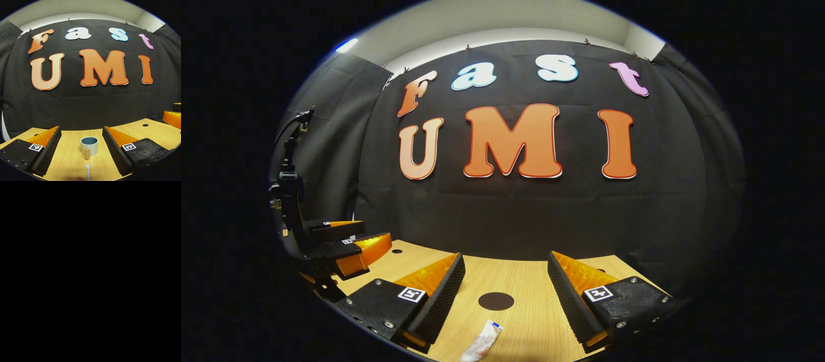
i need the depth for the spot at (66, 100)
Measure in centimetres. -> 59.7 cm
Say the depth of the spot at (28, 53). Measure in centimetres. -> 54.9 cm
Which one is more in the foreground, the spot at (109, 42) or the spot at (134, 140)? -> the spot at (134, 140)
I want to know how far the spot at (75, 48) is from the camera. Measure in centimetres. -> 59.3 cm
What's the z-distance of the spot at (127, 89) from the camera, in centimetres? -> 63.1 cm
Give me the direct distance from the spot at (127, 89) to the spot at (66, 100). Measure in centimetres. -> 51.7 cm
How far back from the lens is the spot at (122, 111), in centimetres? -> 63.2 cm
